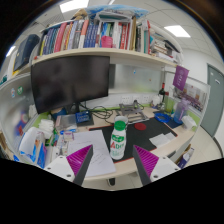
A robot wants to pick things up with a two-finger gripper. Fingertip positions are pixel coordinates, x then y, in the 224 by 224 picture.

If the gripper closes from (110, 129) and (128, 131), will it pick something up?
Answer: Yes

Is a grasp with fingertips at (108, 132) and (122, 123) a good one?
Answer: Yes

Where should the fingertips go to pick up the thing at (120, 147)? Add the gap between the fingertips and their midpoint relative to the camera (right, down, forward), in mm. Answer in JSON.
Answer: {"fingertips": [[110, 130], [128, 132]], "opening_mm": 63, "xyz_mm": [25, 72, 310]}

